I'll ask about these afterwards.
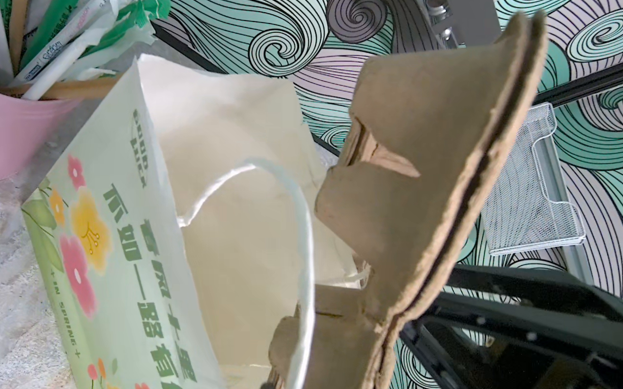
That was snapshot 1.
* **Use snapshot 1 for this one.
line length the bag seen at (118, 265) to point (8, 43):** 17.2 cm
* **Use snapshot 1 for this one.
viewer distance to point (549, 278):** 16.5 cm
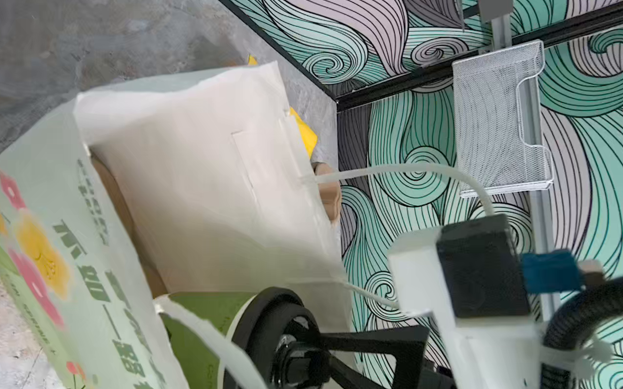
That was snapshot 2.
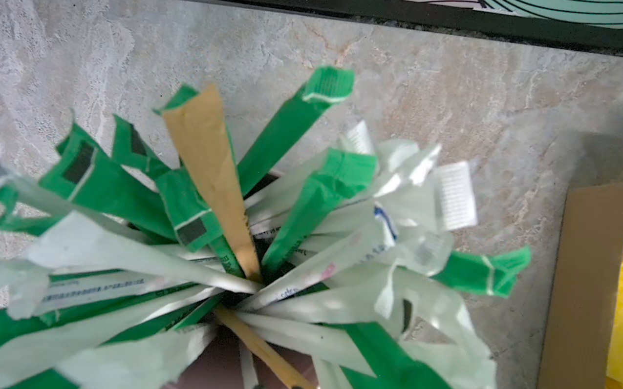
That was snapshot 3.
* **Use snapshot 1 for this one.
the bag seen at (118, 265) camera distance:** 17.7 cm
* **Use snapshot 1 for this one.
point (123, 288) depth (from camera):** 17.9 cm
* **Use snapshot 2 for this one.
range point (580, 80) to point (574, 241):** 30.0 cm
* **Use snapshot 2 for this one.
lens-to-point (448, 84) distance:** 84.5 cm
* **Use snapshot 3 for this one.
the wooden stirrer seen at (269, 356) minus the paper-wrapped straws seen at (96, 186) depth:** 4.0 cm
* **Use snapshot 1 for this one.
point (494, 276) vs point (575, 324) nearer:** point (575, 324)
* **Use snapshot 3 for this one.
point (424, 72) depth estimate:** 33.9 cm
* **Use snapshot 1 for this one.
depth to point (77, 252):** 21.5 cm
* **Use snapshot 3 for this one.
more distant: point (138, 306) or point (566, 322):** point (566, 322)
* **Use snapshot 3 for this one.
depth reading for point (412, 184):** 9.4 cm
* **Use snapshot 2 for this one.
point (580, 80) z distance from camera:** 72.6 cm
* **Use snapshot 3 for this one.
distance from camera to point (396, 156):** 9.7 cm
